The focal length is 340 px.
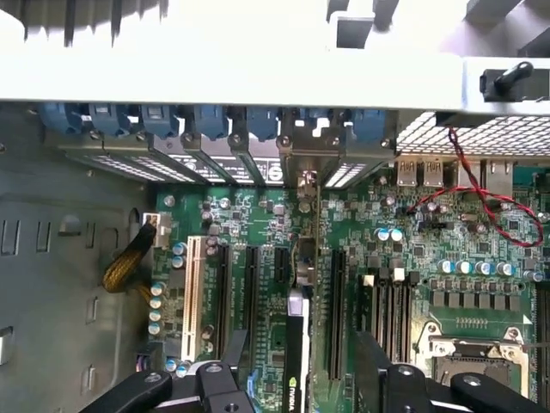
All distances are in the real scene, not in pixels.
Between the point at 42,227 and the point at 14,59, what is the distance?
0.07m

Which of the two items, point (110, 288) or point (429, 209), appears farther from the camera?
point (429, 209)

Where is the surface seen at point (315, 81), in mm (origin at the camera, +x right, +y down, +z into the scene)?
(12, -38, 99)

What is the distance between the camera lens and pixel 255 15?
0.28 m

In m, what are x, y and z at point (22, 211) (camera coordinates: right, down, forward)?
(-0.104, 0.000, 0.138)

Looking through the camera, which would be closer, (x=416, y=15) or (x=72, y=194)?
(x=72, y=194)

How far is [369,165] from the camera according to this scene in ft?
0.51

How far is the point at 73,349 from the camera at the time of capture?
174 millimetres

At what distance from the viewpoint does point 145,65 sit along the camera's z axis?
101 millimetres

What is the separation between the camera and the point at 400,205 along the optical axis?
0.24 m

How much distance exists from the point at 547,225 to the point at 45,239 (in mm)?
312

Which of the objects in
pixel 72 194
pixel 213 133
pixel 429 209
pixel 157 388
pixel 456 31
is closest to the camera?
pixel 157 388

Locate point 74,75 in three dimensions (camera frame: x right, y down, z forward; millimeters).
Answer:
(-61, -41, 102)

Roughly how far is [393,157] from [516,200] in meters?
0.16

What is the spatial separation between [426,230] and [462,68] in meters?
0.17

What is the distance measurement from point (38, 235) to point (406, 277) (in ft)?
0.71

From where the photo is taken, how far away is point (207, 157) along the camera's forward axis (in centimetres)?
16.1

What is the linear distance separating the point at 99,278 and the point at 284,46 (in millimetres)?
220

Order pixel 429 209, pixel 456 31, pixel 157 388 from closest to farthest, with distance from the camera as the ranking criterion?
pixel 157 388 → pixel 429 209 → pixel 456 31

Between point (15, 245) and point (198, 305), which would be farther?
point (198, 305)

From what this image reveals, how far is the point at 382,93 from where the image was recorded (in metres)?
0.10

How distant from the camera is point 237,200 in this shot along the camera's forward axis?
0.25 m

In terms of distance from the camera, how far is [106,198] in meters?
0.20
